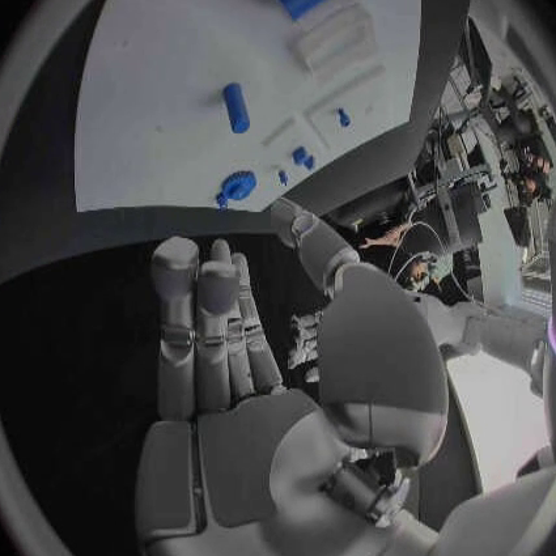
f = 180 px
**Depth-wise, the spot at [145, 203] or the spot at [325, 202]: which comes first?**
The nearer one is the spot at [145, 203].

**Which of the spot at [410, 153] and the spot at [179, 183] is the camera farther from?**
My answer is the spot at [410, 153].

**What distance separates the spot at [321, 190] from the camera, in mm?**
That's 505 millimetres.

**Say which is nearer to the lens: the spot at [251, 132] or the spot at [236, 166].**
The spot at [251, 132] is closest.

